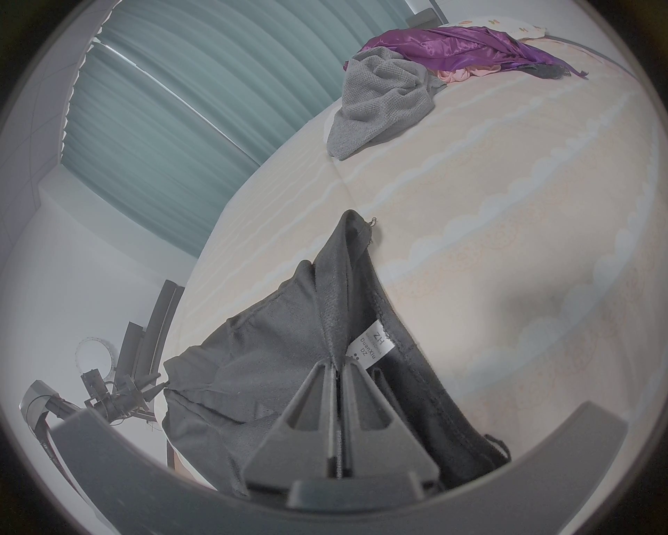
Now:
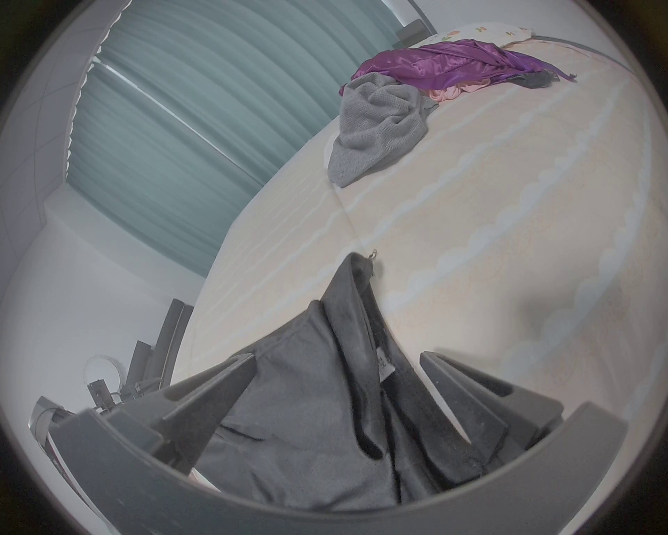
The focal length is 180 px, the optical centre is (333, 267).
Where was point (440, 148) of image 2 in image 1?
[447, 122]
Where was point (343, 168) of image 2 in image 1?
[343, 139]
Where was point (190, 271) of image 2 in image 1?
[183, 252]
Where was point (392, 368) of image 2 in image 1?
[392, 344]
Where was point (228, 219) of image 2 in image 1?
[224, 200]
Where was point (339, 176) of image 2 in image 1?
[339, 147]
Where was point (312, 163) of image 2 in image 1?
[312, 140]
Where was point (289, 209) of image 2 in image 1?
[285, 184]
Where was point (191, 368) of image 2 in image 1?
[179, 347]
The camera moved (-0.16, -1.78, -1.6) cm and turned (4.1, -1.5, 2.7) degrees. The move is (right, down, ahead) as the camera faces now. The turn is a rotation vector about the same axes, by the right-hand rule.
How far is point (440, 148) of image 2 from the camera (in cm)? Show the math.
Match in image 1: (447, 122)
Lens distortion: too large to triangulate
Depth by eye ≈ 17.7 cm
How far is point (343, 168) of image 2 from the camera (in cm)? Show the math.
Match in image 1: (343, 139)
Lens distortion: too large to triangulate
Depth by eye ≈ 27.0 cm
